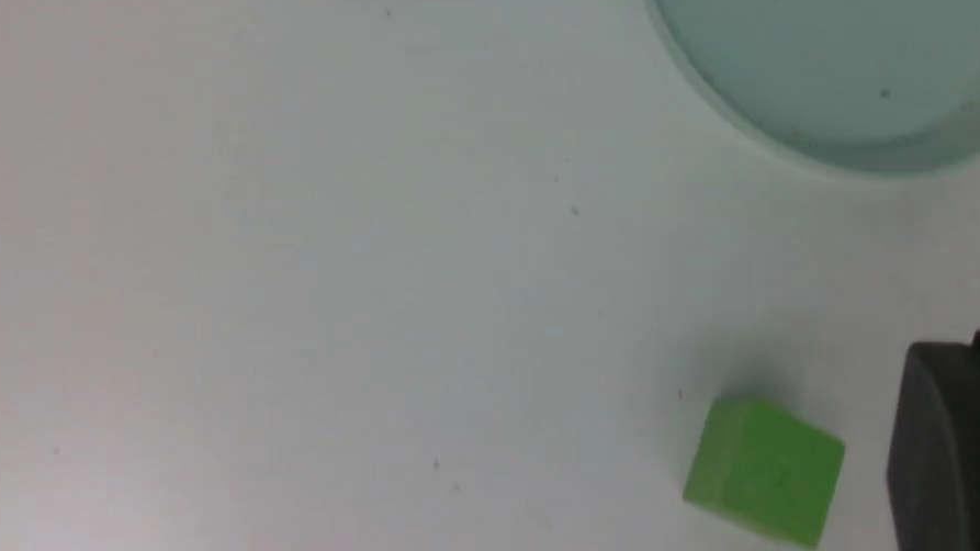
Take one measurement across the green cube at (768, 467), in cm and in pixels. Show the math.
True span ≈ 4.6 cm
Edges: (698, 445), (834, 489)
Span in the image = √((834 - 698)² + (489 - 445)²) = 143 px
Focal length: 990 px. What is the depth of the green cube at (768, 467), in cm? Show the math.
Depth = focal length · true span / span in the image = 990 · 4.6 / 143 = 31.8 cm
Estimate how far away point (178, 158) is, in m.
0.32
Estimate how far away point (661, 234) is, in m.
0.35
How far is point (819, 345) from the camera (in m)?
0.36
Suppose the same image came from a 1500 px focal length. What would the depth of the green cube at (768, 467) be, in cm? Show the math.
Depth = focal length · true span / span in the image = 1500 · 4.6 / 143 = 48.3 cm
